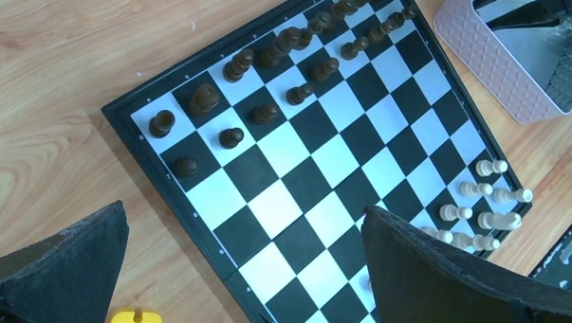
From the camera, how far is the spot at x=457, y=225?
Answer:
About 41.8cm.
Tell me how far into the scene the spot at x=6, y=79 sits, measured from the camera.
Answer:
About 27.8cm.
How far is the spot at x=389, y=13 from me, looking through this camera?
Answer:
About 41.0cm.
